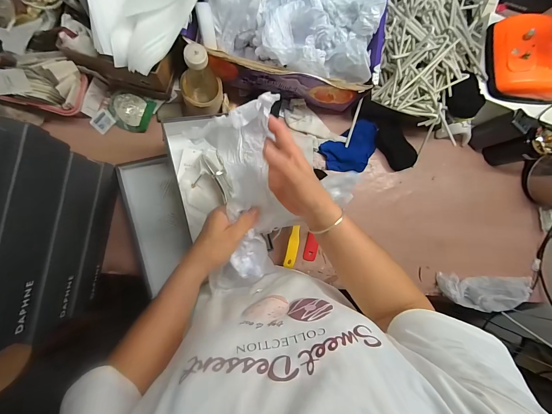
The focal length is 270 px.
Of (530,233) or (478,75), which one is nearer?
(478,75)

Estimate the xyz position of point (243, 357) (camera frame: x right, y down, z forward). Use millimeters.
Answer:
(-31, 144, 253)

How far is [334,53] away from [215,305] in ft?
1.813

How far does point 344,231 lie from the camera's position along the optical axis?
36.7 cm

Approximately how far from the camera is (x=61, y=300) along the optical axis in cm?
46.1

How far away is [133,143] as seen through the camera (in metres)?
0.605

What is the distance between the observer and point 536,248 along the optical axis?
782 millimetres

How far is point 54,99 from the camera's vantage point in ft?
1.785

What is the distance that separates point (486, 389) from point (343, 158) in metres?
0.531

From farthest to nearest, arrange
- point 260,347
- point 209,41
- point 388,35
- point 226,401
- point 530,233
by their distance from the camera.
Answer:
point 530,233
point 388,35
point 209,41
point 260,347
point 226,401

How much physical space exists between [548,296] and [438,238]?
0.377 meters

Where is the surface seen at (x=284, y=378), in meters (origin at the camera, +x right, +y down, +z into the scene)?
(0.007, 0.152, 0.235)

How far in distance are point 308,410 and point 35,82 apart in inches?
28.46

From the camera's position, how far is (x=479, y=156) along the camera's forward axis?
0.758 metres

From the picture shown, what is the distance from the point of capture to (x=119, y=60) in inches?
19.18

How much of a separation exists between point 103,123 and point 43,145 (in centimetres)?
27.5

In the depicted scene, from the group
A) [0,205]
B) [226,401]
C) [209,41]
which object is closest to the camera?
[226,401]

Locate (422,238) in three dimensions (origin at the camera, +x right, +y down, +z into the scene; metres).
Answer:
(0.405, 0.088, 0.732)

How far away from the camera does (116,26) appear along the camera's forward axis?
1.556 feet

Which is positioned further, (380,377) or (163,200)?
(163,200)

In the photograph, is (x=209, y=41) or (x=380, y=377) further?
(x=209, y=41)

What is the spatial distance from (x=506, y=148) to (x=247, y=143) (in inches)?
28.96

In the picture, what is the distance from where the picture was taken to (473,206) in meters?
0.773
